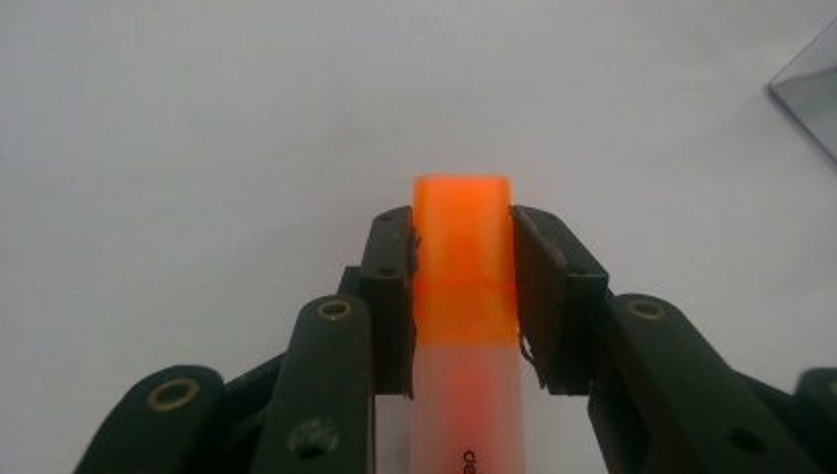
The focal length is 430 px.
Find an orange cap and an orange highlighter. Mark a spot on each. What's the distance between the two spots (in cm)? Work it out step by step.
Orange cap: at (462, 281), depth ≈ 9.6 cm
Orange highlighter: at (466, 439), depth ≈ 8.6 cm
Offset in the image plane ≈ 3.1 cm
Depth offset = 9.6 - 8.6 = 1.0 cm
Distance = sqrt(offset in the image plane^2 + depth offset^2) = sqrt(3.1^2 + 1.0^2) = 3.3 cm
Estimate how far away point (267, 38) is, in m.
0.181
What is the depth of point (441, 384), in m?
0.089
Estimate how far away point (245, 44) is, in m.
0.179
